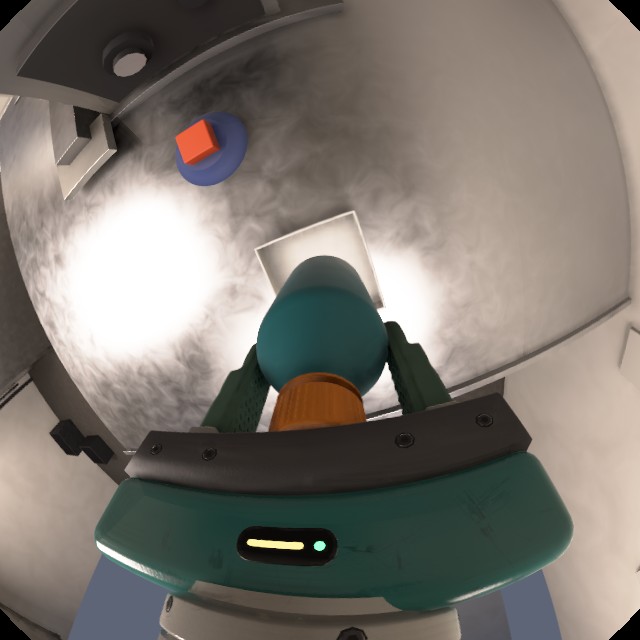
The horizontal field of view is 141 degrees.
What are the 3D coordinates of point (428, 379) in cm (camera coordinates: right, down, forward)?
(4.0, 2.2, 8.9)

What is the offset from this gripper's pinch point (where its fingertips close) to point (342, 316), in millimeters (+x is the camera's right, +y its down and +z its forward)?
(6, -17, -45)

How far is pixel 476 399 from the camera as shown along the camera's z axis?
58 mm

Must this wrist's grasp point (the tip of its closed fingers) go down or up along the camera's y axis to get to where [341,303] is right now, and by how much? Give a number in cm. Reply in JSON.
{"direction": "up", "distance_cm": 2.3}

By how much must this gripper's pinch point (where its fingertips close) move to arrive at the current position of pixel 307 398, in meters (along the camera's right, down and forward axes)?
(-0.007, 0.007, -0.079)

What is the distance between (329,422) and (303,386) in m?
0.018

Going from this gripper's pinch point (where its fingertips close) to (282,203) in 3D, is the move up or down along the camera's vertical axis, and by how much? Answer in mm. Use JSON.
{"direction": "up", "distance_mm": 202}

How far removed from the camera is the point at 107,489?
2.502 metres

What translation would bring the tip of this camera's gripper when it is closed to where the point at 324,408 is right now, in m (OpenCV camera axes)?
(-0.002, 0.009, -0.083)

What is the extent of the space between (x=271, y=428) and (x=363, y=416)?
0.028 meters

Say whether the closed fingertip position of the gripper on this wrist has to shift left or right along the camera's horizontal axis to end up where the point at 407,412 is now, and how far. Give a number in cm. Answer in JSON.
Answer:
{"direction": "right", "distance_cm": 2.9}

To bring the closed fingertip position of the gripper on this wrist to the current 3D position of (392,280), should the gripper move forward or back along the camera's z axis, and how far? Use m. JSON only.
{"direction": "forward", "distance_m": 0.277}

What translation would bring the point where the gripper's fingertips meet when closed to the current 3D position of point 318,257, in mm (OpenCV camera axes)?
(-5, -65, 49)

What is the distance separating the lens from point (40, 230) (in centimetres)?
39.0

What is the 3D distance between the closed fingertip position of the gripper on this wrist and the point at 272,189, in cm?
32.7

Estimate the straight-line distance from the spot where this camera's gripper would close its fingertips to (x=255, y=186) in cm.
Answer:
33.9

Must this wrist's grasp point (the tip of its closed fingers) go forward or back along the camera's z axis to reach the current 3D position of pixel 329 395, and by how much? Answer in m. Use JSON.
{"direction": "back", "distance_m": 0.077}

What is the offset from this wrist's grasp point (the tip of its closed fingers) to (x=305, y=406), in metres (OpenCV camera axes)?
(-0.008, 0.008, -0.082)

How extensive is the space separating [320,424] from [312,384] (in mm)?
17

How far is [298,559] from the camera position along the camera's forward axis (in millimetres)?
31
